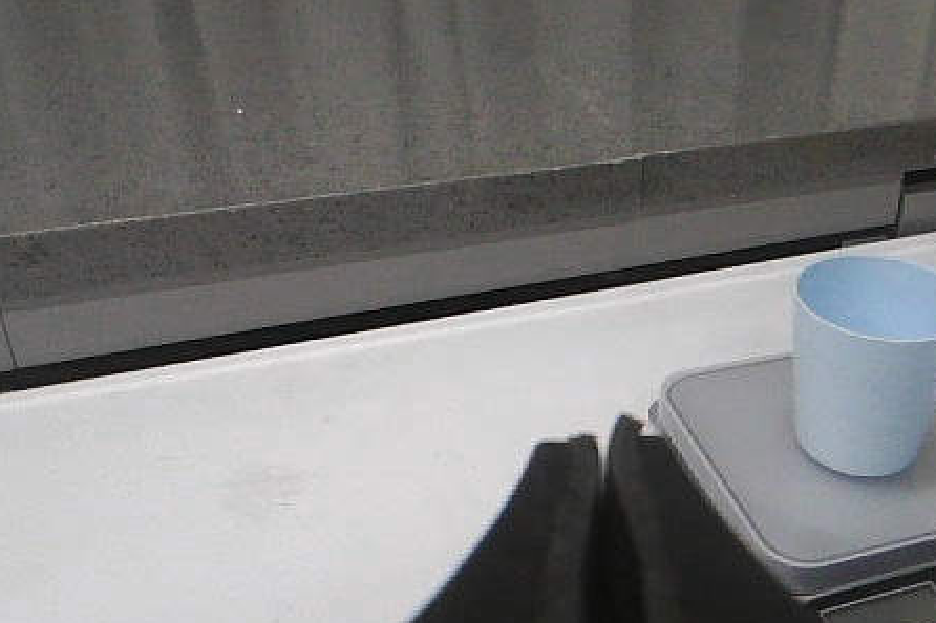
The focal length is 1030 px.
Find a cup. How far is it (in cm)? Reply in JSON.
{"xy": [895, 313], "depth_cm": 48.6}
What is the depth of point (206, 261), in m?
0.590
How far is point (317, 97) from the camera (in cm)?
74.3
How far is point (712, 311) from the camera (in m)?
0.673
